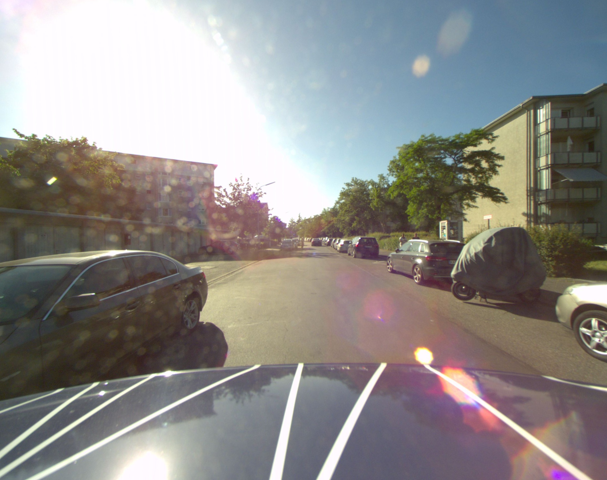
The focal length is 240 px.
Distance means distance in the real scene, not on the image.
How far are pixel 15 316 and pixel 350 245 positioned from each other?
19.1m

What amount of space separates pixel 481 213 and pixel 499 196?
753 cm

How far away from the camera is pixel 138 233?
1695 cm

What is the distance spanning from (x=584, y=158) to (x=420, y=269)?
21.9 m

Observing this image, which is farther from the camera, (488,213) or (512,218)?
(488,213)

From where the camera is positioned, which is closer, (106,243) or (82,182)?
(106,243)

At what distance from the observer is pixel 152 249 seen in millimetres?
18291

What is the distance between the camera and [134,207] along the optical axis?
1483 inches

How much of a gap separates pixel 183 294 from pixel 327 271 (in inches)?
328

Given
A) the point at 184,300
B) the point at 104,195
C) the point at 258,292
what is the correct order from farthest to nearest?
the point at 104,195
the point at 258,292
the point at 184,300

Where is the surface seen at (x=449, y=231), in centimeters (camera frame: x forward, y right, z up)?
(1773, 1049, 63)

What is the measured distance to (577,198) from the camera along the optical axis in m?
18.7

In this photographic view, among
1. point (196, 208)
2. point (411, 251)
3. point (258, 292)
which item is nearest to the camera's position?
point (258, 292)

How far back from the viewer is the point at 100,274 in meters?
2.69

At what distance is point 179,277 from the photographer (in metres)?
4.03

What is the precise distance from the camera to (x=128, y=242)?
15562 mm

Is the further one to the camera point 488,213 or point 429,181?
point 488,213

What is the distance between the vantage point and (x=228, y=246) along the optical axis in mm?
24587

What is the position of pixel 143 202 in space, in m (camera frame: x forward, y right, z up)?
(38.41, -25.35, 5.83)

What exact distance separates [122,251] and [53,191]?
10.5m

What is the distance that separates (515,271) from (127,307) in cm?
701

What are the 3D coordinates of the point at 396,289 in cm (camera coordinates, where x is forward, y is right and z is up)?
(766, 289, -154)

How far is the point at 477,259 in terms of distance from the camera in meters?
5.44
